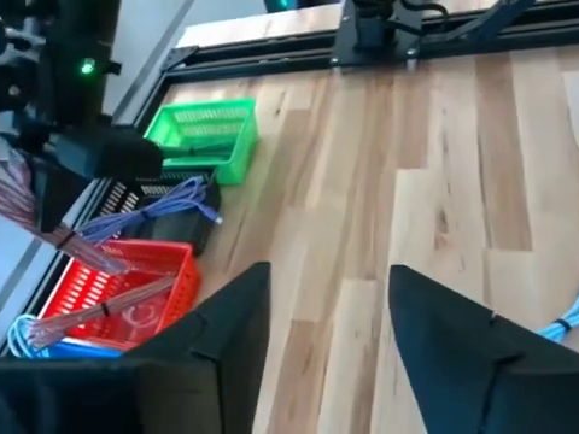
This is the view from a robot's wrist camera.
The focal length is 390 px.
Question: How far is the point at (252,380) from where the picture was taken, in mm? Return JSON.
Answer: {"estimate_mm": 81}

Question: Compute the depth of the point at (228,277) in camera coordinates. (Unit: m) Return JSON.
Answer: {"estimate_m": 0.445}

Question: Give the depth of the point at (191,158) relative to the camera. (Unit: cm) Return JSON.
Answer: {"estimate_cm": 52.6}

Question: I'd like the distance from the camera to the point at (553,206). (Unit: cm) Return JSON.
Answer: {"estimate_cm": 38.0}

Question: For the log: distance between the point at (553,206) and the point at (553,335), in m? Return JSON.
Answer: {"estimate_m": 0.135}

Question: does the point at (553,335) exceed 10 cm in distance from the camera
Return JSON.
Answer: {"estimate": true}

